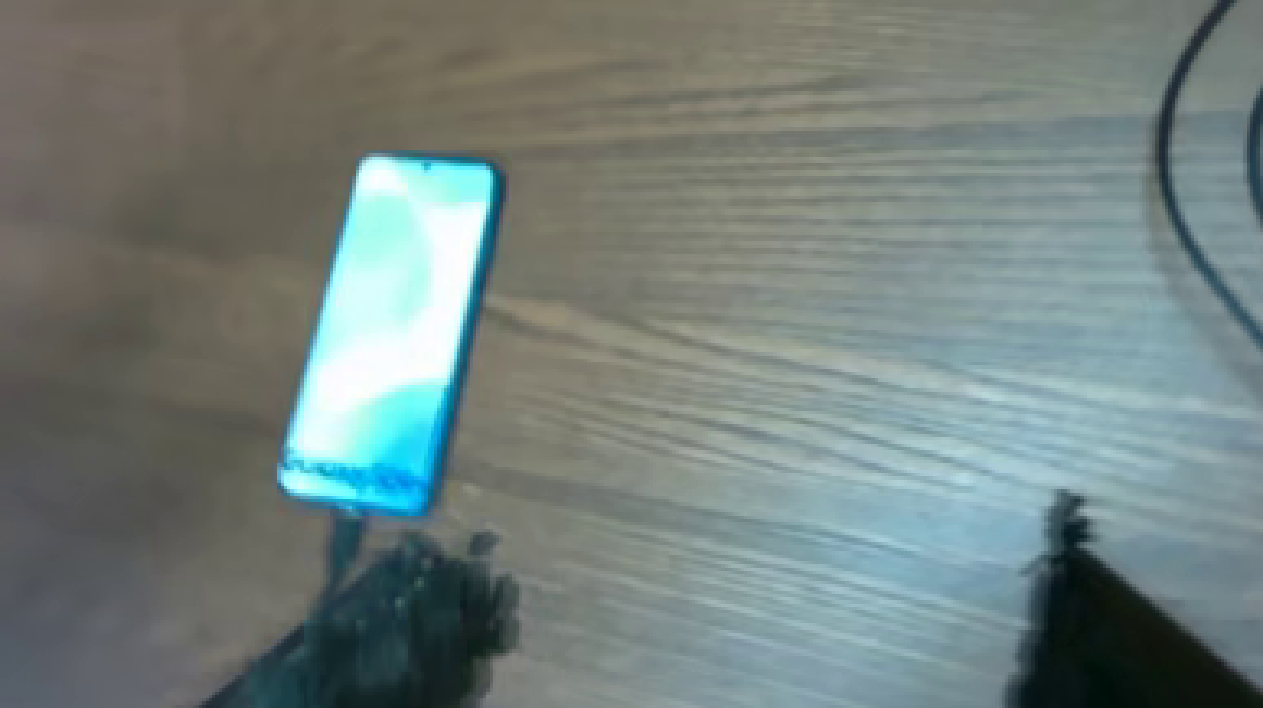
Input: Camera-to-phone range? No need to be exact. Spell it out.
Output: forty-six centimetres
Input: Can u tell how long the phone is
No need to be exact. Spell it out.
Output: sixteen centimetres
